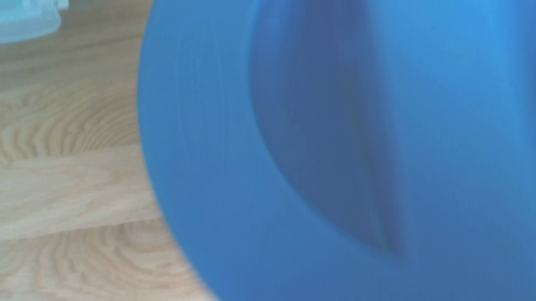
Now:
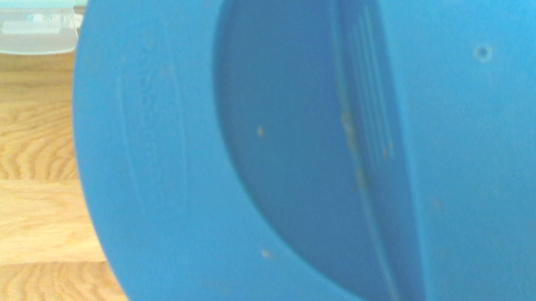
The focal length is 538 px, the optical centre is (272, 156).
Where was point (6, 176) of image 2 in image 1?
[25, 156]
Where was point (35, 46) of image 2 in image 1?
[23, 30]
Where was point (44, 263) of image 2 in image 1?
[69, 231]
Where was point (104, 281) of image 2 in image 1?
[125, 242]
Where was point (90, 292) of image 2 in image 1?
[113, 254]
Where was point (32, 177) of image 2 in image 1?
[48, 154]
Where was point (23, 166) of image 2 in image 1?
[39, 145]
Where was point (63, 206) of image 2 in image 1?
[79, 177]
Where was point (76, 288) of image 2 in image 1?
[100, 251]
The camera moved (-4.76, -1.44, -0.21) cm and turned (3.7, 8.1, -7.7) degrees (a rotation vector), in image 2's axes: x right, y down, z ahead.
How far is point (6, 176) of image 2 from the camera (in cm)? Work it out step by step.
In image 1: (25, 156)
Lens distortion: small
With the camera's turn undone = (25, 156) rotated by (-3.7, -8.1, 7.7) degrees = (-74, 151)
Shift in x = -74 - 6 = -80 px
Pixels from centre = -74 - 272 = -346 px
Depth = (focal length * move right - pixels from centre * move ahead) / shift = (538 * (-4.76) - (-346) * (-0.21)) / (-80) = (-2560.88 - 72.66) / (-80) = -2633.54 / (-80) = 32.9 cm
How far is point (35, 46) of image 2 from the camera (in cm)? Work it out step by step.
In image 1: (23, 30)
Lens distortion: small
With the camera's turn undone = (23, 30) rotated by (-3.7, -8.1, 7.7) degrees = (-53, 18)
Shift in x = -53 - 35 = -88 px
Pixels from centre = -53 - 272 = -325 px
Depth = (focal length * move right - pixels from centre * move ahead) / shift = (538 * (-4.76) - (-325) * (-0.21)) / (-88) = (-2560.88 - 68.25) / (-88) = -2629.13 / (-88) = 29.9 cm
